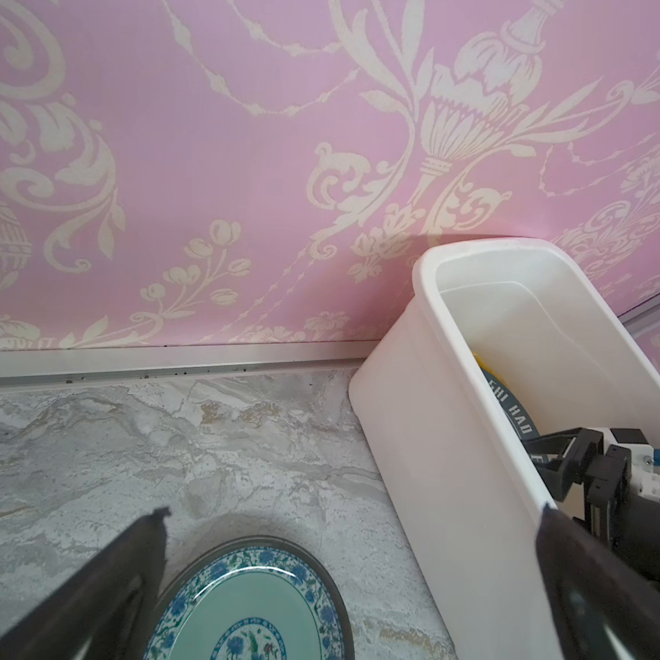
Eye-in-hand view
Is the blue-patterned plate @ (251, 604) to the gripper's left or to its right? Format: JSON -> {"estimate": "left"}
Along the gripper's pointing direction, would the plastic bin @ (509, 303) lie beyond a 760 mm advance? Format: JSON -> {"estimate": false}
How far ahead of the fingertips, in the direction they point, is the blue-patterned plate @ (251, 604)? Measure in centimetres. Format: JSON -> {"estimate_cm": 10.0}
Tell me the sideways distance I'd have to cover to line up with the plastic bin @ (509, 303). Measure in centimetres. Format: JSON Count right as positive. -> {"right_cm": 18.4}
